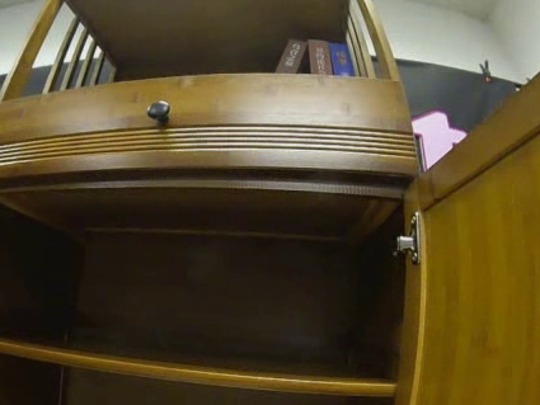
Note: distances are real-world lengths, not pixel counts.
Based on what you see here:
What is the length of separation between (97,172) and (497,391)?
470 millimetres

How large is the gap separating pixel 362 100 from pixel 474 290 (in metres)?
0.299

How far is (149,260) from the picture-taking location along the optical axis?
0.779 m

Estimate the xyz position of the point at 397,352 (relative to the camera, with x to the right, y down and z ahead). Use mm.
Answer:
(144, 170, 392)

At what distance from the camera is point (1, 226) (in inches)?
20.16

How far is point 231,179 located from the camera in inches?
17.84

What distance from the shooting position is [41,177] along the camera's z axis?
1.512 feet

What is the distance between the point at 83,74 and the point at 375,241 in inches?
30.02

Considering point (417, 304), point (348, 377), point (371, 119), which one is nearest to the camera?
point (417, 304)

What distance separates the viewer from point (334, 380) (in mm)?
390

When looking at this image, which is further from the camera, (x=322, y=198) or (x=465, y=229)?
(x=322, y=198)

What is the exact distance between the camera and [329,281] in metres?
0.762

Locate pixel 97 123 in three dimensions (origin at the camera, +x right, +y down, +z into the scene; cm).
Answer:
(-21.4, -12.4, 48.4)

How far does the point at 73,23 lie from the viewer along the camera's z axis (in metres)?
0.792

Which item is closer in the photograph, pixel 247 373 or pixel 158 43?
pixel 247 373

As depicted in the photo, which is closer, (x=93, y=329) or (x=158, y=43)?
(x=93, y=329)

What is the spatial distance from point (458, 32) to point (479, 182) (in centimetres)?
221.0

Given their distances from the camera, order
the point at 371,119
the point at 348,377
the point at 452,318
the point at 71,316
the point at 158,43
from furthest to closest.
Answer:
the point at 158,43 > the point at 71,316 > the point at 371,119 > the point at 348,377 > the point at 452,318

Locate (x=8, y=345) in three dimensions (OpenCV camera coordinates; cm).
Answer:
(-30.8, 18.6, 37.8)

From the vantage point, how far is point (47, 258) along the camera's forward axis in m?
0.640

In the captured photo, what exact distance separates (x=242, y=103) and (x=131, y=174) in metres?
0.166

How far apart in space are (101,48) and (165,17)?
0.724 feet

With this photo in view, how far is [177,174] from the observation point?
1.498 ft
